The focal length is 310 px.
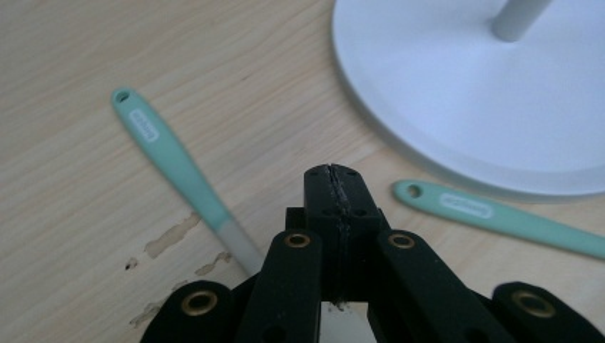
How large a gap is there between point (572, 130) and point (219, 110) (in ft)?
0.626

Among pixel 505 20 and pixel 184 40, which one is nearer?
pixel 505 20

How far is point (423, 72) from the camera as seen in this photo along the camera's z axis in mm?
176

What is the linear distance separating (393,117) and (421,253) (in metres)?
0.108

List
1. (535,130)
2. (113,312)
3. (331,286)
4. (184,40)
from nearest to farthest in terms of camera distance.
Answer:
(331,286) < (113,312) < (535,130) < (184,40)

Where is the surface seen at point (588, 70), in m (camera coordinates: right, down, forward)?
(0.163, -0.057, 0.175)

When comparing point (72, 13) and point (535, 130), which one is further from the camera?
point (72, 13)

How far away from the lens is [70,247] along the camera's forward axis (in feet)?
0.495

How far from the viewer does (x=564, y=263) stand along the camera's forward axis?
0.144 metres

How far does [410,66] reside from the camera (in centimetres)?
17.7

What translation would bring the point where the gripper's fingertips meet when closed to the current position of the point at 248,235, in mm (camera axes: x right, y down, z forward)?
(-36, 23, 38)

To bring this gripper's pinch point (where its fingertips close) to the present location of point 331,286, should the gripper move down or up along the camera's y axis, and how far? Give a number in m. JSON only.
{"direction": "down", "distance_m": 0.022}

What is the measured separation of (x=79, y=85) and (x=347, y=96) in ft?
0.536

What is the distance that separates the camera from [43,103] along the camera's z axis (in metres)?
0.184

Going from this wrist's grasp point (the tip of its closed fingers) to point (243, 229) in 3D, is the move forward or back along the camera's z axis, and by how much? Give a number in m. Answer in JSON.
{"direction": "forward", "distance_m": 0.039}

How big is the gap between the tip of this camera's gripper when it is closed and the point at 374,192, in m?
0.053

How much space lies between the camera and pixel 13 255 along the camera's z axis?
15.0 cm

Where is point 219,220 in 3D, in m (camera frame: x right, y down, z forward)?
(-0.041, 0.024, 0.153)

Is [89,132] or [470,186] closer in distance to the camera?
[470,186]

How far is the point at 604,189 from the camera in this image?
14.6 centimetres

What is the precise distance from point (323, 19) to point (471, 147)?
0.125 meters

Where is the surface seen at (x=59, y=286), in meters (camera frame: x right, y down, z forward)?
(-0.114, 0.054, 0.144)

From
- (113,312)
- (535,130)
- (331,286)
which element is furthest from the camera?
(535,130)

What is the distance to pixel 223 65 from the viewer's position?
19.2 cm

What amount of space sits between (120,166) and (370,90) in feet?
0.465

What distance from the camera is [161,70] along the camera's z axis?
0.191 meters

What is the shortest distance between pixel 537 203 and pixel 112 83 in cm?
24.7
